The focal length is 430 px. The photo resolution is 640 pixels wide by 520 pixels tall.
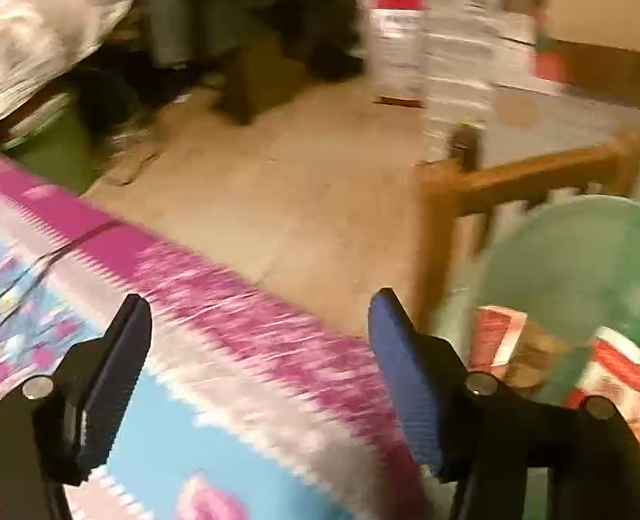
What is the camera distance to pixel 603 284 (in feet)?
1.077

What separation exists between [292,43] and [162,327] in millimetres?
1214

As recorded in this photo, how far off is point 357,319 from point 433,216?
568mm

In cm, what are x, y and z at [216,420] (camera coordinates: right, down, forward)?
(-6.0, 10.0, 24.6)

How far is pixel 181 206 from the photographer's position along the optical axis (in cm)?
115.0

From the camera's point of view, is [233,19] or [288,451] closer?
[288,451]

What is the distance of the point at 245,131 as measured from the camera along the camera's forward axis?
4.382ft

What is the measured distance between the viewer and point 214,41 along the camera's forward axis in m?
1.000

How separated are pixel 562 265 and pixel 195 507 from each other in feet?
1.072

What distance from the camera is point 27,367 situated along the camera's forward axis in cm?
27.8

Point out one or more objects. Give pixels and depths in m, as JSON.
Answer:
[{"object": "patterned bed", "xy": [186, 435], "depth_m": 0.241}]

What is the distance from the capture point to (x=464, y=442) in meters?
0.070

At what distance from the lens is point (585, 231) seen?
0.304 metres

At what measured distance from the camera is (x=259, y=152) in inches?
49.53

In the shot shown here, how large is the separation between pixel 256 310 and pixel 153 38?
3.192ft

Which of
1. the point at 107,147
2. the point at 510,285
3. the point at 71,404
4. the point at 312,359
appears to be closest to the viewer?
the point at 71,404

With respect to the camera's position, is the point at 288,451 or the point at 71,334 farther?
the point at 71,334

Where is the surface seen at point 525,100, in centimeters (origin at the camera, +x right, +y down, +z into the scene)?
(32.8, -23.3, 58.3)
